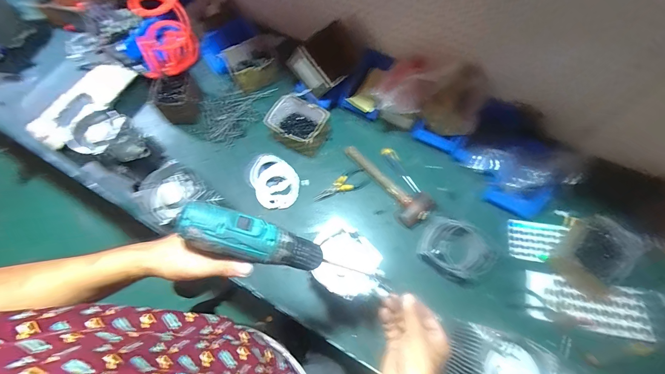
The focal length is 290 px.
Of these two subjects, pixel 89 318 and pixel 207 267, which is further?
pixel 207 267

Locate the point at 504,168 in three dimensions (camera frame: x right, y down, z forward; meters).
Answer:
(0.422, -0.047, 0.711)

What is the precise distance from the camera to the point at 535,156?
70.6 cm

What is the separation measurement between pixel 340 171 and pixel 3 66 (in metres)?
1.123

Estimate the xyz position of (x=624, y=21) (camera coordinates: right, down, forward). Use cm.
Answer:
(54.4, -30.9, 53.8)

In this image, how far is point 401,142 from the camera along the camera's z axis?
86.4 centimetres

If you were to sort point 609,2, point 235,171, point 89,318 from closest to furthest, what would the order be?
point 89,318, point 609,2, point 235,171

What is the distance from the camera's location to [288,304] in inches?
28.39

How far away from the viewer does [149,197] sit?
0.616 meters

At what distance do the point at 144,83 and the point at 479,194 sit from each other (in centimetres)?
102.6

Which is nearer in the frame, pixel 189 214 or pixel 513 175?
pixel 189 214

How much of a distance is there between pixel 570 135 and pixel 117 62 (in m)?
1.336

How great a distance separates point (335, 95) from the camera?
85.3cm

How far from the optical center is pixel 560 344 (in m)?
0.651

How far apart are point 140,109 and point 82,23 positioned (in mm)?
415

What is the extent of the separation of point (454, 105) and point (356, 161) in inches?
11.42

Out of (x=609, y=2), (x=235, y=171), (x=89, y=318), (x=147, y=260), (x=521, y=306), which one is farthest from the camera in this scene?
(x=235, y=171)

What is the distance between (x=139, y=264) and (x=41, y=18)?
114.7 cm

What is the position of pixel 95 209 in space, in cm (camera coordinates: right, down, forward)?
(-158.7, 15.3, 193.7)

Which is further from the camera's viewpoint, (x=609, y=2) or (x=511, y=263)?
(x=511, y=263)

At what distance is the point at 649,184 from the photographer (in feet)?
2.518

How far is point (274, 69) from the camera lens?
907 millimetres

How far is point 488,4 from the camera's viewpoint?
60.6 cm
